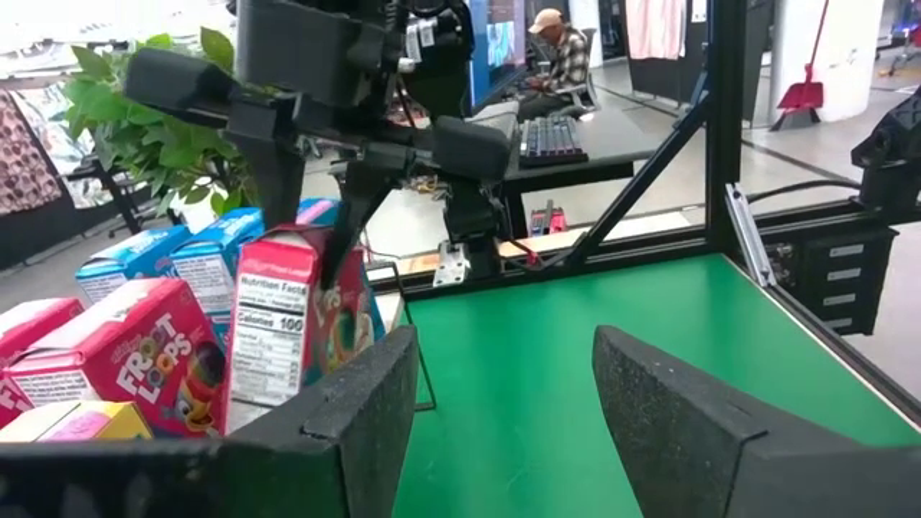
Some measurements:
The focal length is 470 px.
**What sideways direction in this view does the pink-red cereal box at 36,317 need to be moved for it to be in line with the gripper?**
right

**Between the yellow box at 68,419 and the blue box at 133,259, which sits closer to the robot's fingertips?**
yellow box

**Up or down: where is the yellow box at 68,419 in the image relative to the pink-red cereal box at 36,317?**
down

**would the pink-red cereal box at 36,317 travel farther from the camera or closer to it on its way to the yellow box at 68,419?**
closer

